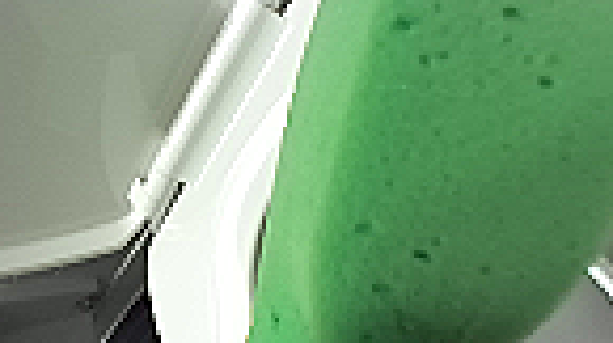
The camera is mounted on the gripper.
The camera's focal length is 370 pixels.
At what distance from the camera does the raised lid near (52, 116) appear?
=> 0.218 metres
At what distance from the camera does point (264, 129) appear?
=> 0.235 metres
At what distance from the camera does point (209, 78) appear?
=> 0.238 metres
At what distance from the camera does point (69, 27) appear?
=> 0.196 metres
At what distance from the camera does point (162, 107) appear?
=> 0.250 metres
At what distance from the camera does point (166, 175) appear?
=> 0.264 metres
